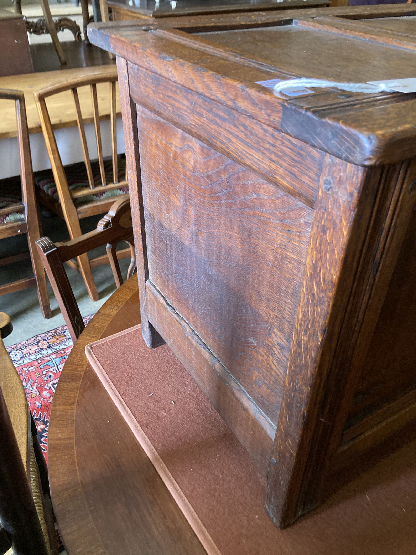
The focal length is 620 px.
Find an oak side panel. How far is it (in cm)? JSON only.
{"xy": [318, 344], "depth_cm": 72.0}
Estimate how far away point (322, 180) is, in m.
0.66
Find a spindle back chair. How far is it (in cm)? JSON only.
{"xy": [92, 180], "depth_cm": 210.0}
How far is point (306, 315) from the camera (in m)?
0.72
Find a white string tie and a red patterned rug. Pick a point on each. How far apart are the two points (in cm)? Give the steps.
White string tie: at (333, 84), depth ~ 69.8 cm
Red patterned rug: at (41, 372), depth ~ 196.0 cm
Gap across the image ~ 83.8 cm
Depth gap = 196.0 - 69.8 = 126.2 cm
Distance = sqrt(gap across the image**2 + depth gap**2) = sqrt(83.8**2 + 126.2**2) = 151.5 cm
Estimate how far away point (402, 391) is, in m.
0.90
